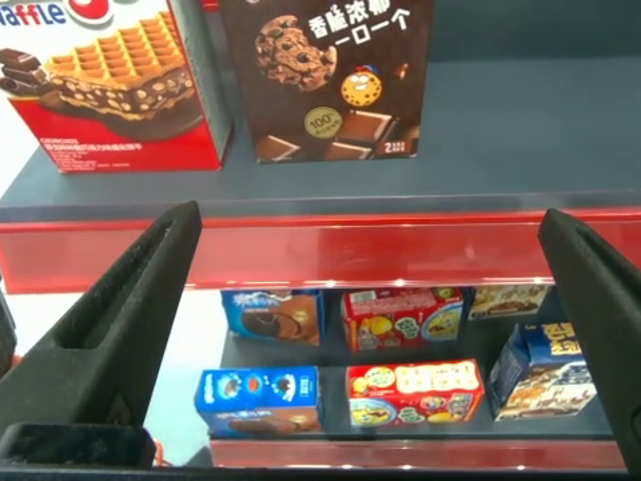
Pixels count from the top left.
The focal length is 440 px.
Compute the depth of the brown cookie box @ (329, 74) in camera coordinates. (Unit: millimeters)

The depth is 194 millimeters.

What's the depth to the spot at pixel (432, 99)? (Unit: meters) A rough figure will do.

Maybe 0.26 meters.

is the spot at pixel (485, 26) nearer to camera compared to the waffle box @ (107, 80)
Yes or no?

no

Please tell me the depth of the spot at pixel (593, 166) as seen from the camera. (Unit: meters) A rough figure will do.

Approximately 0.22 meters.

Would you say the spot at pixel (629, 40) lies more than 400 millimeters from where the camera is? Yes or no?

no

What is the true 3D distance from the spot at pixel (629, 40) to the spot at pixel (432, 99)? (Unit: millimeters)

It's about 161 millimeters.

